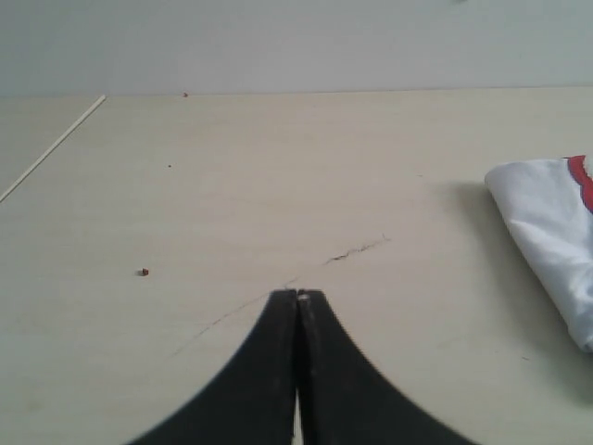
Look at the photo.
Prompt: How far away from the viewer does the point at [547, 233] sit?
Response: 14.3 inches

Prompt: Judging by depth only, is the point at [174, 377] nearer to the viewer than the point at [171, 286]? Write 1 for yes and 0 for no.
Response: 1

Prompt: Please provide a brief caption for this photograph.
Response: Gripper above a marked tabletop with folded fabric

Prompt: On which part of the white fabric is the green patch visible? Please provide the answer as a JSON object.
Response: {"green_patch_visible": false, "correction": "The patch visible on the white fabric is red, not green; it is at the fabric's upper right, by the edge of the photo."}

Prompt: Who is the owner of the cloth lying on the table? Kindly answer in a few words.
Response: The photo does not show this.

